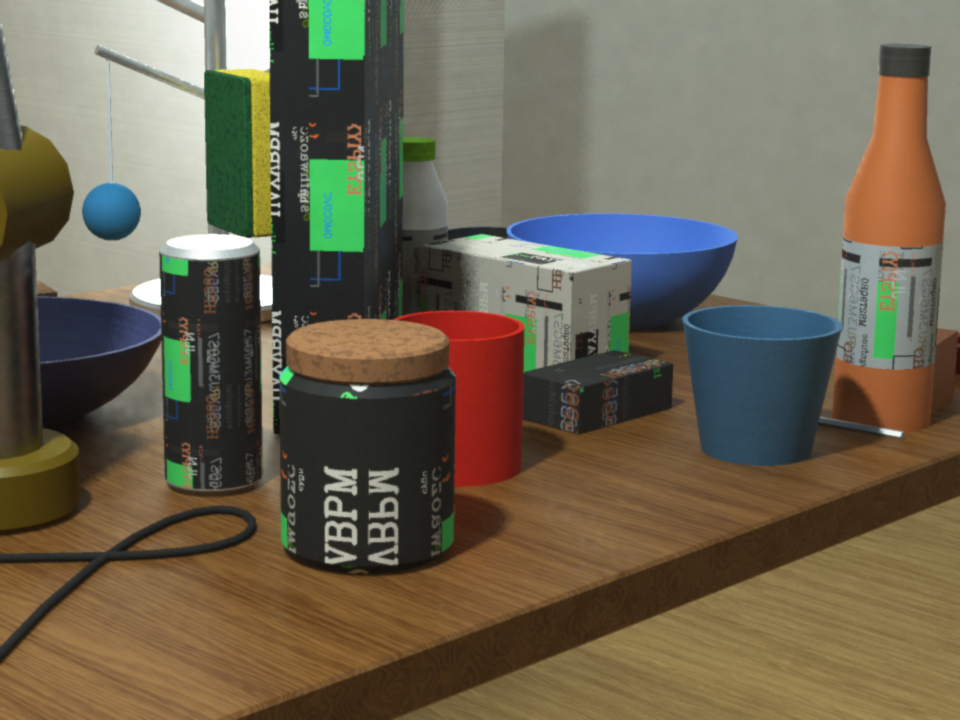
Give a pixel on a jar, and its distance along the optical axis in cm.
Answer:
[367, 445], 91.3 cm

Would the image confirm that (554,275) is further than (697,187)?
No

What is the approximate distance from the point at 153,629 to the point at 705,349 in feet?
1.271

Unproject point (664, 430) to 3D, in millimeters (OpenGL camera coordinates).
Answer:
(112, -43, -1187)

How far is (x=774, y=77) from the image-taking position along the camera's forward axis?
156.40 inches

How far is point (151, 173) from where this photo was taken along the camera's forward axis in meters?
2.543

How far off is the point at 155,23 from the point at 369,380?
167.5 cm

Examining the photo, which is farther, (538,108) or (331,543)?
(538,108)

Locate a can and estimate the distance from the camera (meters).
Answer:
[211, 364], 1.027 meters

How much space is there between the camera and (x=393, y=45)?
1256mm

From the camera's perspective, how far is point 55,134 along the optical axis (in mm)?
2683

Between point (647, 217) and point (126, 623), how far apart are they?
778 mm

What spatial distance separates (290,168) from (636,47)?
2896mm

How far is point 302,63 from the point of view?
43.79 inches

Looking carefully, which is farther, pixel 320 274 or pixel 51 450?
pixel 320 274

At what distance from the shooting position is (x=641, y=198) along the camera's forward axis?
4018 millimetres

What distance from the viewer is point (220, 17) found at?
4.746 ft

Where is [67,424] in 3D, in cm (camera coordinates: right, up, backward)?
(-24.9, -3.9, -118.0)

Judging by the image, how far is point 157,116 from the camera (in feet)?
8.247
